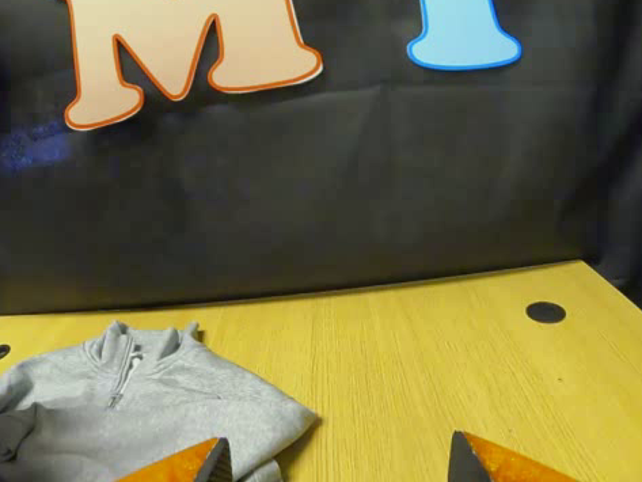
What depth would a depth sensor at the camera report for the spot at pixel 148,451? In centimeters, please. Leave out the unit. 31.9
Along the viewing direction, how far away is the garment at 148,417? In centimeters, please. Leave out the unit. 37.1
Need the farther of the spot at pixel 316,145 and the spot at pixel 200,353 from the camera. spot at pixel 316,145
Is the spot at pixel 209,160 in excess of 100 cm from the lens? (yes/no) No.
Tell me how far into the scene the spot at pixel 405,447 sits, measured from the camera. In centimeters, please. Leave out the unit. 35.0
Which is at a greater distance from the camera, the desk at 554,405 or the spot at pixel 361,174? spot at pixel 361,174
